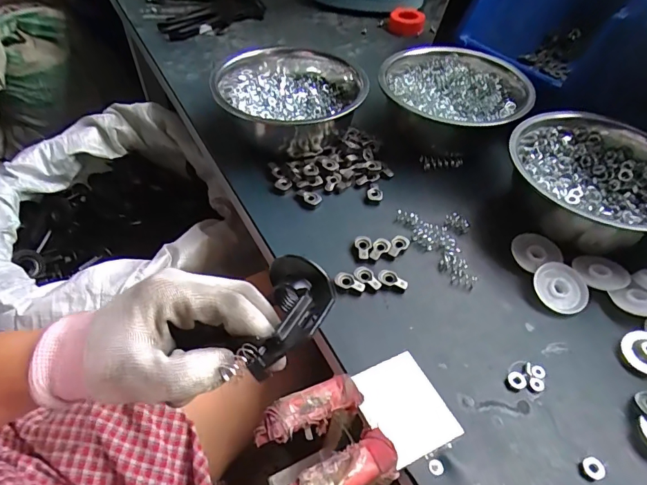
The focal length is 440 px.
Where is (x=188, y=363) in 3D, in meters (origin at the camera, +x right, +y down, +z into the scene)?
(-0.068, 0.061, 0.223)

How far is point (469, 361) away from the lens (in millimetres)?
376

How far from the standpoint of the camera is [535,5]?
63.6 cm

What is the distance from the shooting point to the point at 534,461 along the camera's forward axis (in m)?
0.323

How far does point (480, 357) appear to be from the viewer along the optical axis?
1.237 feet

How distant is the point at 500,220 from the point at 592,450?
23.0cm

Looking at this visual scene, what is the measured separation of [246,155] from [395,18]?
0.373 metres

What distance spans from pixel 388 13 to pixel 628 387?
0.637m

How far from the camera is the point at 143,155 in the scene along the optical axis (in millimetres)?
809

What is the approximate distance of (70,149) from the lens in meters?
0.716

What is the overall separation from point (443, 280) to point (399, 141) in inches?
7.62

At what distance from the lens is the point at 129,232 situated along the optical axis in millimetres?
758

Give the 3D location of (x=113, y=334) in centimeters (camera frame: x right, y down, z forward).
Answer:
(-11.3, 4.9, 23.8)

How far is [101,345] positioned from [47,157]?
592 millimetres

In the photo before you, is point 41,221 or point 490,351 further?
point 41,221

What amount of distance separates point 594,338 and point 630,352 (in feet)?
0.089

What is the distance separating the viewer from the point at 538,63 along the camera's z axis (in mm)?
656

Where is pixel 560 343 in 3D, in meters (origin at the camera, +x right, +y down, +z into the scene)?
(0.207, 0.088, 0.387)

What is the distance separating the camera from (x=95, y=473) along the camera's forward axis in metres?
0.386

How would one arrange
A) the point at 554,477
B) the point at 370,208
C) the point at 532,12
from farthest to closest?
the point at 532,12
the point at 370,208
the point at 554,477

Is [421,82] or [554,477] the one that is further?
[421,82]

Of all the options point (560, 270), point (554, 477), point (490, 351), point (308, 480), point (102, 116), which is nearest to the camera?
point (308, 480)

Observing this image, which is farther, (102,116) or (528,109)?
(102,116)
